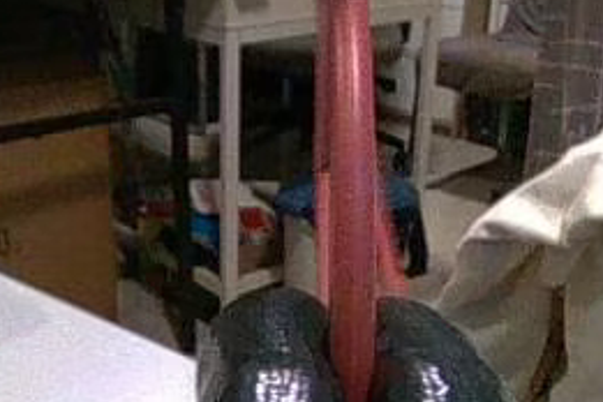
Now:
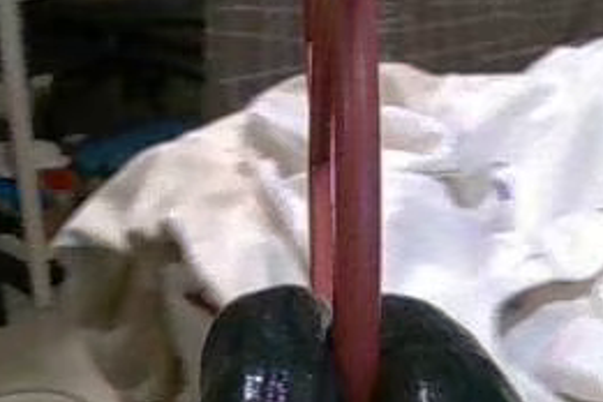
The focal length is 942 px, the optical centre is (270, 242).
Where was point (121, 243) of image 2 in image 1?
[563, 237]
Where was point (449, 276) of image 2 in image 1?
out of view
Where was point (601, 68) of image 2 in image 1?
out of view
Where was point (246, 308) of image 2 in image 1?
on the gripper
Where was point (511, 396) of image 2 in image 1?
on the gripper
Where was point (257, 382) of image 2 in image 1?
on the gripper
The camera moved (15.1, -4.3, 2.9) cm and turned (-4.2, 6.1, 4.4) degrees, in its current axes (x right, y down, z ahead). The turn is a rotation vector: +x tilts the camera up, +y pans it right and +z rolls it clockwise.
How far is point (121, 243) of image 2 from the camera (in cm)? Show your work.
Match in image 1: (563, 237)
Lens distortion: small
Corrected for the turn = (563, 237) rotated by (4.2, -6.1, -4.4) degrees = (453, 151)
Shift in x = 453 − 121 = 332 px
Pixels from centre = 453 − 270 = 183 px
Depth = (focal length × move right − pixels from centre × move ahead) / shift = (942 × 15.1 − 183 × 2.9) / 332 = (14224.2 − 530.7) / 332 = 13693.5 / 332 = 41.2 cm
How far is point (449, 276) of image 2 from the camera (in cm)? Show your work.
Match in image 1: out of view, so can't triangulate
Depth by eye ≈ 29.2 cm
